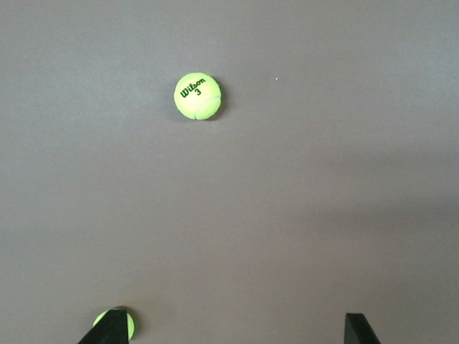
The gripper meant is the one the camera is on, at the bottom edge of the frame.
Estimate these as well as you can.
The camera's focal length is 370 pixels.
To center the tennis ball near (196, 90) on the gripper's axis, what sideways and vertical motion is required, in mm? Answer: Shift 80 mm left and 178 mm up.
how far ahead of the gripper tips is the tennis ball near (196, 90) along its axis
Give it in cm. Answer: It's 37.3 cm.
